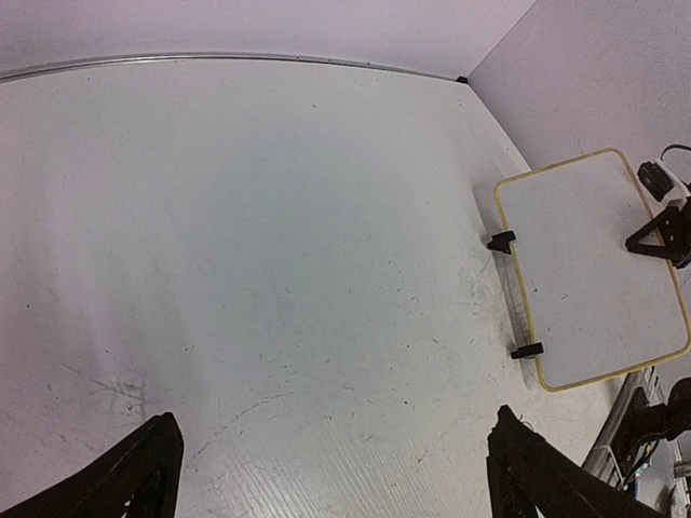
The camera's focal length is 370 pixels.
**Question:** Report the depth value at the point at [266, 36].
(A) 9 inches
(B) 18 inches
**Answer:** B

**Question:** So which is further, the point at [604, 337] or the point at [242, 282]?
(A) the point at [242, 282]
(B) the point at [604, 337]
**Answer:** B

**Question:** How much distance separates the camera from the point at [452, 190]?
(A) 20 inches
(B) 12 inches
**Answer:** A

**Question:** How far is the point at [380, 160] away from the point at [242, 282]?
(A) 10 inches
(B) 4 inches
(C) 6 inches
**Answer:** A

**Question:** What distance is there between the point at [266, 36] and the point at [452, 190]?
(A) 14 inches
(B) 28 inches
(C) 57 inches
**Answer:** A

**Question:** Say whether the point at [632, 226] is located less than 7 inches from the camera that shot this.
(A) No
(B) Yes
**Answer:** A

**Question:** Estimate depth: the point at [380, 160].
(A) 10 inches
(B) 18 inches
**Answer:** B

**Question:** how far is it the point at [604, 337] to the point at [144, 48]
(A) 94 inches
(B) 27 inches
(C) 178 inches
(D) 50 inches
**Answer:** B

